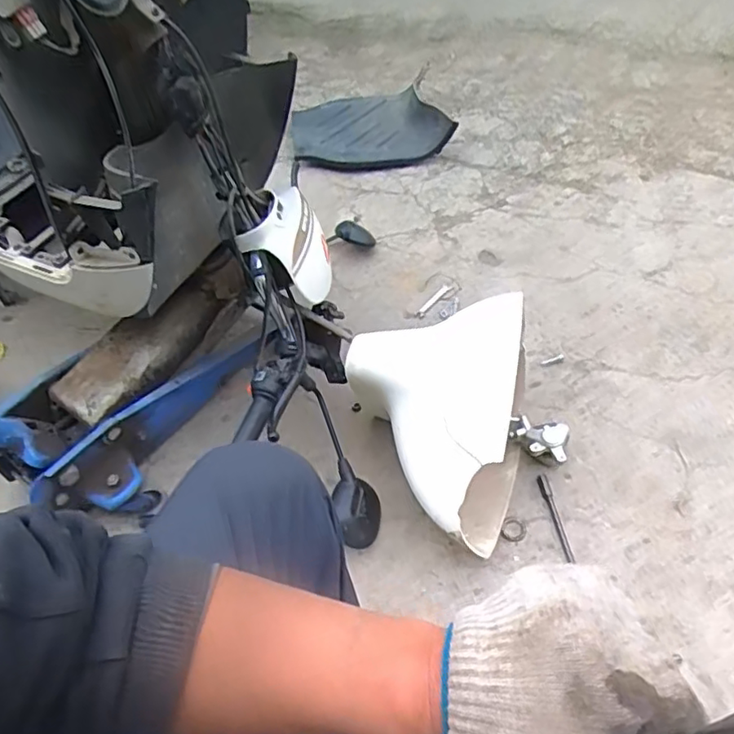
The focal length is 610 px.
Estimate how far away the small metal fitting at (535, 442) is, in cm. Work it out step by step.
Edge pixels: (508, 432), (566, 444)
True span ≈ 10.0 cm
Span in the image = √((566 - 508)² + (444 - 432)²) = 59 px
Distance = focal length · true span / span in the image = 610 · 10.0 / 59 = 103.4 cm
